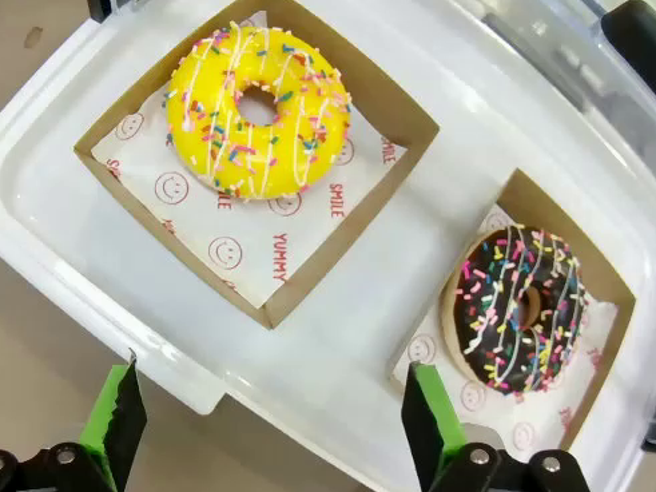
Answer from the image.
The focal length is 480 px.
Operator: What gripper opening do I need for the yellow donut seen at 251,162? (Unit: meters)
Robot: That'd be about 0.092 meters.
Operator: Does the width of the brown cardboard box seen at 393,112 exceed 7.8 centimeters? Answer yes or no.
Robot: yes
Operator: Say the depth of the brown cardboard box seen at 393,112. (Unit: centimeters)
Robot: About 25.2 centimeters.
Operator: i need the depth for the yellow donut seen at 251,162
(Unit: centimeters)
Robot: Its depth is about 22.4 centimeters.
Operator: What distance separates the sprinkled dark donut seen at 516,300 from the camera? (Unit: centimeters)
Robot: Looks like 22.6 centimeters.
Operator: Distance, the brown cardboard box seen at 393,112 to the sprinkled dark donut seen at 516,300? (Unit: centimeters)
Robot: Estimated: 12.0 centimeters.
